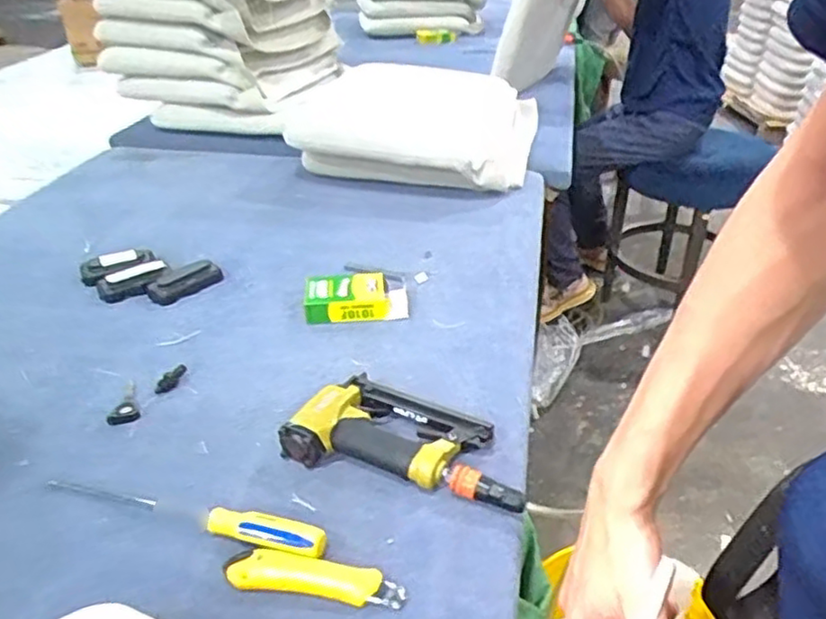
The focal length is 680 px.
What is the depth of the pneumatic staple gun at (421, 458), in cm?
72.3
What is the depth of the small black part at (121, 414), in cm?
78.2
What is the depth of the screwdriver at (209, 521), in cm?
64.9
